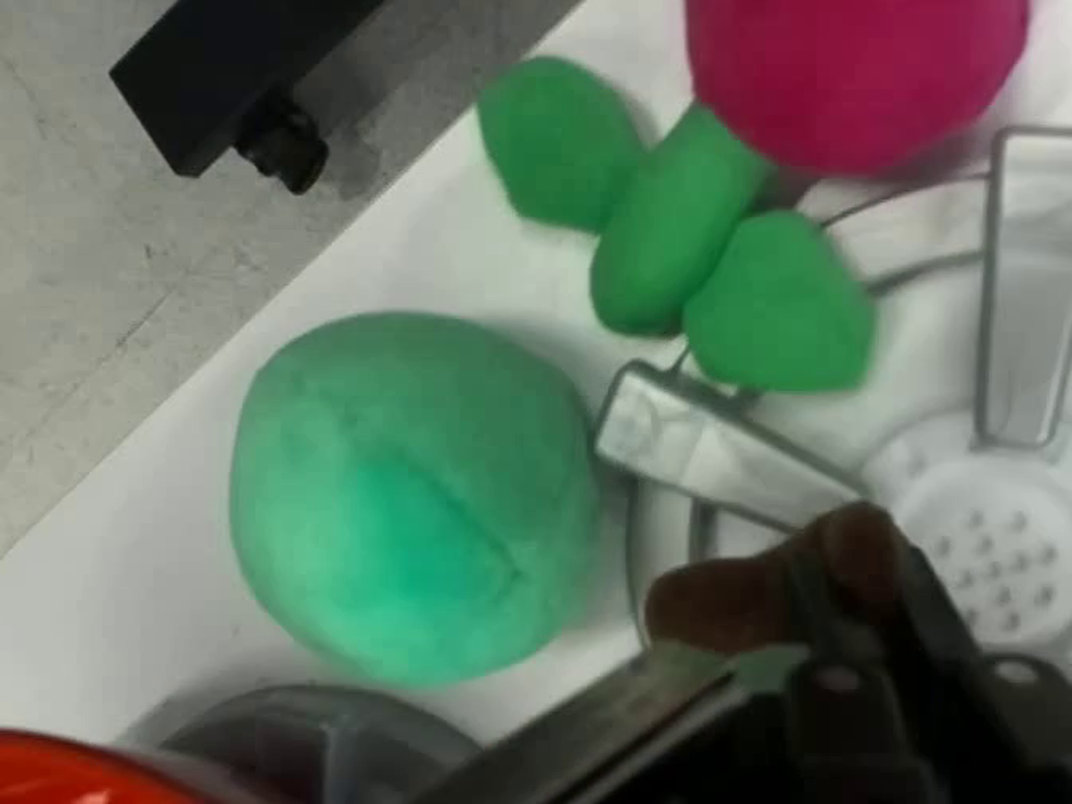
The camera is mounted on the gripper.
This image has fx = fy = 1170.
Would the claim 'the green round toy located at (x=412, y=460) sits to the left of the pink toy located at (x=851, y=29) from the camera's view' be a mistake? no
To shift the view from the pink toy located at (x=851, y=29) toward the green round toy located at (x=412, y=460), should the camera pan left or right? left
